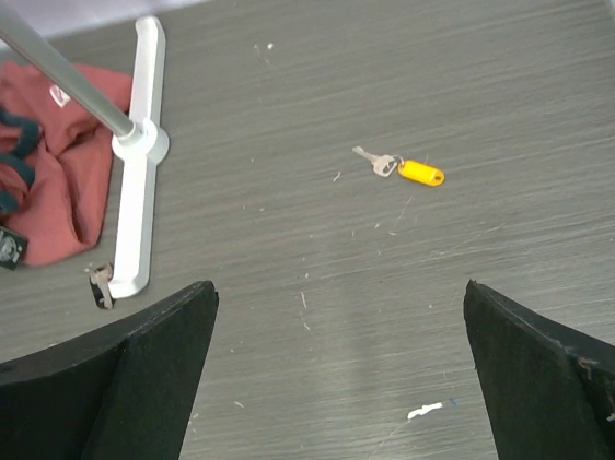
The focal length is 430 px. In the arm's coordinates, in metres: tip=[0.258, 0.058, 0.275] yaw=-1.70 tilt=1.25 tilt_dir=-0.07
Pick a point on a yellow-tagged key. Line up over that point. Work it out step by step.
Yellow-tagged key: at (417, 170)
Spot straight below the gripper: (393, 364)
Gap right in the image ≈ 0.034 m
Gap up in the image ≈ 0.192 m
Image right, in the arm's axes = (cos(yaw), sin(yaw)) = (cos(-1.70), sin(-1.70)) = (-0.129, -0.992)
Image up, in the arm's axes = (-sin(yaw), cos(yaw)) = (0.992, -0.129)
Move = gap right × image right + gap up × image up = 0.034 × (-0.129, -0.992) + 0.192 × (0.992, -0.129) = (0.186, -0.058) m
Goal = tip + move = (0.258, 0.058) + (0.186, -0.058) = (0.444, 0.000) m
Length of the move = √(0.186² + (-0.058)²) = 0.195 m
Already lined up (within 0.02 m)? 0.195 ≥ 0.02, so no
